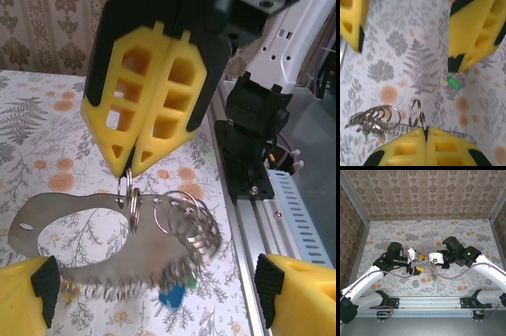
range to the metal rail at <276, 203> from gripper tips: 388 mm
